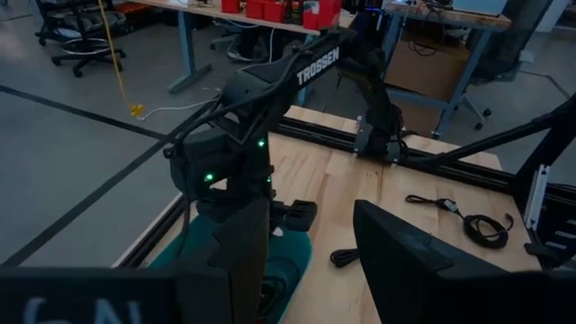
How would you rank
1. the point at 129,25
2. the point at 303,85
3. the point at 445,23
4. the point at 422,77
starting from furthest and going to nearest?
the point at 129,25 > the point at 422,77 > the point at 445,23 > the point at 303,85

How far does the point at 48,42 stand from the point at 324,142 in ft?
14.456

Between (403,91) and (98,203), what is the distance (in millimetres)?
2405

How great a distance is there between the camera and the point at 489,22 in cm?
198.6

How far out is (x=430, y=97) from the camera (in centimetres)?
239.8

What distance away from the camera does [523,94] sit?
3.664 meters

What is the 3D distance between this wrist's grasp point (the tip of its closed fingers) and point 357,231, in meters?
0.016

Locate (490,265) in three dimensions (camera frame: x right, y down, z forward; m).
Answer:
(0.044, 0.022, 0.063)

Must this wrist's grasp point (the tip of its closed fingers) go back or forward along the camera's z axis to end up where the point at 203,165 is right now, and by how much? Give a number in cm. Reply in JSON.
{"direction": "forward", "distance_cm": 22.9}

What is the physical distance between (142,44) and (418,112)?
356.9cm

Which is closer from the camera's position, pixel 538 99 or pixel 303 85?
pixel 303 85

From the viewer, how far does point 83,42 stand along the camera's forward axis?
3221 millimetres

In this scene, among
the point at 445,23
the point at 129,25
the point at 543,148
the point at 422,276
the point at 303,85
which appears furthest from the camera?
the point at 129,25

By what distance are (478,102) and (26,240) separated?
4.174 m

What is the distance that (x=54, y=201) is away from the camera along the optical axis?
68.74 inches

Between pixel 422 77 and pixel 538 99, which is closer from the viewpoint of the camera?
pixel 422 77

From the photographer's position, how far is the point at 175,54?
3710 millimetres

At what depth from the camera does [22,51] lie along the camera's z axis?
3332 mm

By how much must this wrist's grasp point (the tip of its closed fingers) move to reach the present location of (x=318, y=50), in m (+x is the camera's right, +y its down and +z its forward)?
(0.031, -0.184, 0.310)

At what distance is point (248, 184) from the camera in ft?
1.308

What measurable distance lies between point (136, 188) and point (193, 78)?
1.673 metres

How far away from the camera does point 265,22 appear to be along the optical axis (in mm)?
2238

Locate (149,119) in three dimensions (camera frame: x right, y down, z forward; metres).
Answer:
(-1.216, -0.396, 2.516)

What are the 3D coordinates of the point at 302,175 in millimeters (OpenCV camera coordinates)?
(33, 26, 751)

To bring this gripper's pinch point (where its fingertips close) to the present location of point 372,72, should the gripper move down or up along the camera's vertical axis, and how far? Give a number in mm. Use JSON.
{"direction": "up", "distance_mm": 183}

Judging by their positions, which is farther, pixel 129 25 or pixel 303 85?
pixel 129 25

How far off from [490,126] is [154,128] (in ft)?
10.528
